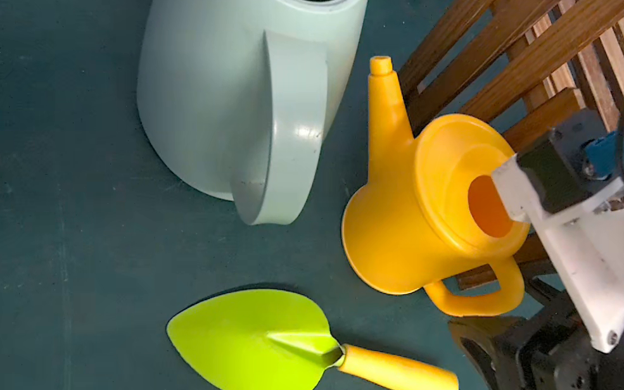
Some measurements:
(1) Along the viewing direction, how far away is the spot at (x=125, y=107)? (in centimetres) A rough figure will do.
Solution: 32 centimetres
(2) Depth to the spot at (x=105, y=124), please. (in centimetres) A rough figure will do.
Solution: 31 centimetres
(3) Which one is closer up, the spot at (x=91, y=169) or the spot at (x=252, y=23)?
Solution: the spot at (x=252, y=23)
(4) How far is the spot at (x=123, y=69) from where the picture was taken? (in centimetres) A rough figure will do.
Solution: 33 centimetres
